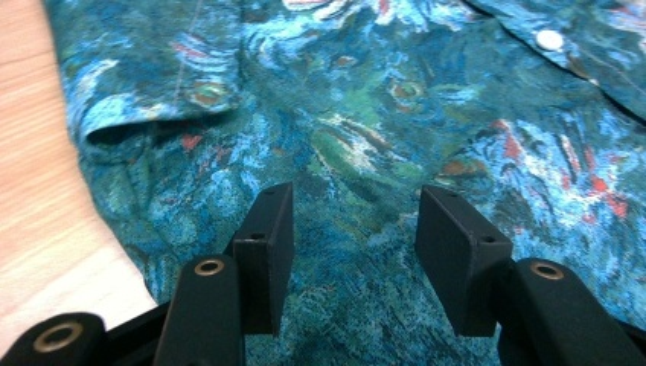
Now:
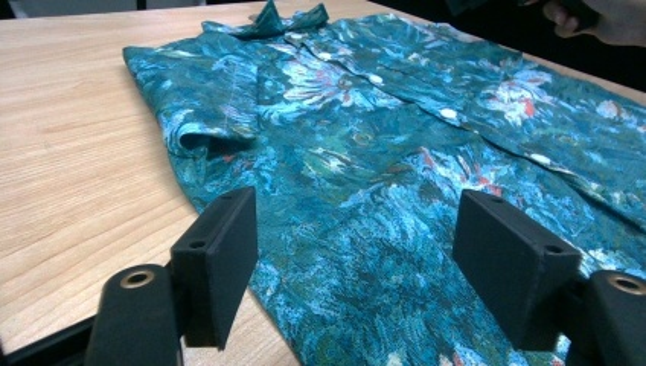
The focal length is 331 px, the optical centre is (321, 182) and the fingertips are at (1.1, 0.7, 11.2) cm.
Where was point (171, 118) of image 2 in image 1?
[76, 81]
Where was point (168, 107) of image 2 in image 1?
[74, 53]
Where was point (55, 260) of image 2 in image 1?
out of view
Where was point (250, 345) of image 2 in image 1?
out of view
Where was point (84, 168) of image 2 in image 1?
out of view
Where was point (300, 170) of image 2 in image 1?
[307, 163]
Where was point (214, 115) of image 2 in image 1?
[158, 67]
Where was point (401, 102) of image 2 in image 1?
[472, 15]
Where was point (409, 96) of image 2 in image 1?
[485, 2]
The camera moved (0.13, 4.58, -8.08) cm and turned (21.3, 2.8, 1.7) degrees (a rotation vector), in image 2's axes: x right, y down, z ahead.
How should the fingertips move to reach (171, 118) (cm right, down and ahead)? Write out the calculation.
In image 1: (76, 81)
Lens distortion: small
With the camera's turn undone = (76, 81) rotated by (-21.3, -2.8, -1.7) degrees = (59, 213)
Shift in x = 59 − 171 = -112 px
Pixels from centre = 59 − 321 = -262 px
Depth = (focal length × move right − pixels from centre × move ahead) / shift = (331 × 0.13 − (-262) × (-8.08)) / (-112) = (43.03 − 2116.96) / (-112) = -2073.93 / (-112) = 18.5 cm
Right of the camera = (x − centre x) × depth / focal length = (171 − 321) × 18.5 / 331 = -8.4 cm
Down from the camera = (y − centre y) × depth / focal length = (118 − 182) × 18.5 / 331 = -3.6 cm
From the fingertips = (right, down, depth) − fingertips = (-8.4, -3.6, 18.5) − (1.1, 0.7, 11.2) = (-9.5, -4.3, 7.3) cm
If I closed now, would that point be between the fingertips? no
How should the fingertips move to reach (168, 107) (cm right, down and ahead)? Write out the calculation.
In image 1: (74, 53)
Lens distortion: small
With the camera's turn undone = (74, 53) rotated by (-21.3, -2.8, -1.7) degrees = (64, 187)
Shift in x = 64 − 168 = -104 px
Pixels from centre = 64 − 321 = -257 px
Depth = (focal length × move right − pixels from centre × move ahead) / shift = (331 × 0.13 − (-257) × (-8.08)) / (-104) = (43.03 − 2076.56) / (-104) = -2033.53 / (-104) = 19.6 cm
Right of the camera = (x − centre x) × depth / focal length = (168 − 321) × 19.6 / 331 = -9.1 cm
Down from the camera = (y − centre y) × depth / focal length = (107 − 182) × 19.6 / 331 = -4.4 cm
From the fingertips = (right, down, depth) − fingertips = (-9.1, -4.4, 19.6) − (1.1, 0.7, 11.2) = (-10.2, -5.1, 8.4) cm
If I closed now, would that point be between the fingertips? no
